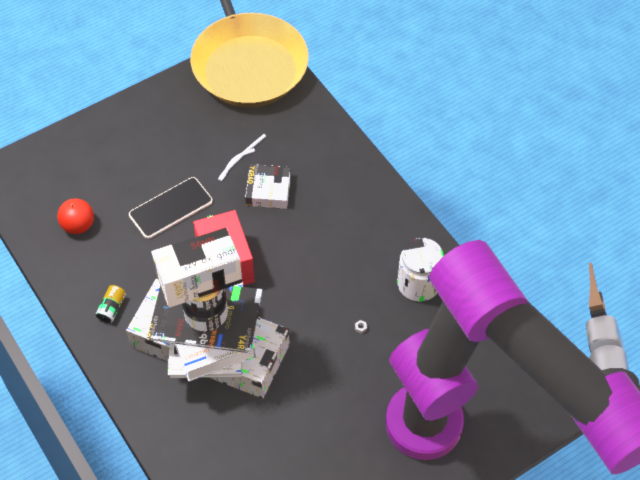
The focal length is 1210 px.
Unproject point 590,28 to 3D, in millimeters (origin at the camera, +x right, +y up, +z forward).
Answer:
(836, 654, 3738)

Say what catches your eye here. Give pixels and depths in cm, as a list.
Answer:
- box (268, 186): 230.3 cm

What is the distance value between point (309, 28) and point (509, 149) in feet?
2.43

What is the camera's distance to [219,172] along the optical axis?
235.6 cm

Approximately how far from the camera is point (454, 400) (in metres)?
1.89

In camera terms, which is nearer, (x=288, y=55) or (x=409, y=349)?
(x=409, y=349)

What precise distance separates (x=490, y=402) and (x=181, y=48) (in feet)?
6.39

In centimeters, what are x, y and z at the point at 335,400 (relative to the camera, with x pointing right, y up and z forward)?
(2.7, -27.8, 209.6)

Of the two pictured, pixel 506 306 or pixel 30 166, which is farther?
pixel 30 166

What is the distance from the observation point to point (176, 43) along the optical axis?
3697 mm

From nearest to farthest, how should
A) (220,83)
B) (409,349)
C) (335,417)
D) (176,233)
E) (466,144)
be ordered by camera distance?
(409,349)
(335,417)
(176,233)
(220,83)
(466,144)

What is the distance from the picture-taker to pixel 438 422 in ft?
6.50

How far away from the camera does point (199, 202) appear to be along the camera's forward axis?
230.8cm

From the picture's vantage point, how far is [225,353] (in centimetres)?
201.9

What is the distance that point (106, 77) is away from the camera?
3624mm

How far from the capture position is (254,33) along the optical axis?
8.328ft

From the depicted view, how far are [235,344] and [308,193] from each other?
0.43m

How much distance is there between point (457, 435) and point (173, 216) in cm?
68.3
